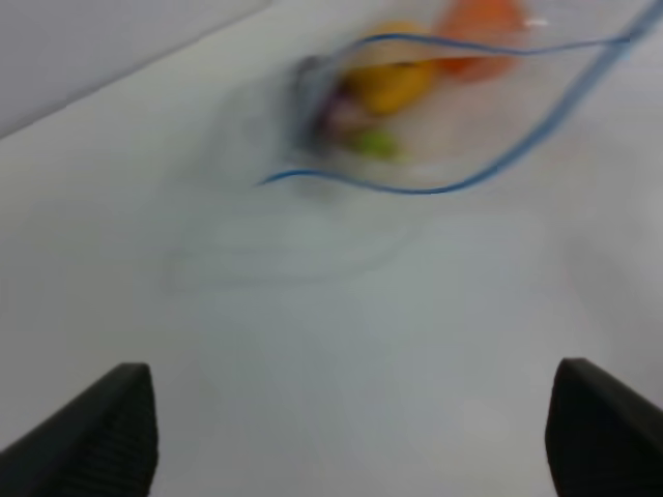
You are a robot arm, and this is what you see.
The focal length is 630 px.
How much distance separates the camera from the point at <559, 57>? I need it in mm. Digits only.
592

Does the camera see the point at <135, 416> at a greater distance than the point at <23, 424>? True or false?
False

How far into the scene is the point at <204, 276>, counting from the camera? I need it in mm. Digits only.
464

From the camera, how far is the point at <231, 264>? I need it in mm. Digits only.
471

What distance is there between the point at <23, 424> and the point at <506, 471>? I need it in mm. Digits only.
306

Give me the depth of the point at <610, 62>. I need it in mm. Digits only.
588

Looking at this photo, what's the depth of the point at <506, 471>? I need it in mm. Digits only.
406

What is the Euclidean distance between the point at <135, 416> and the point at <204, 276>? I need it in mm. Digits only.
358

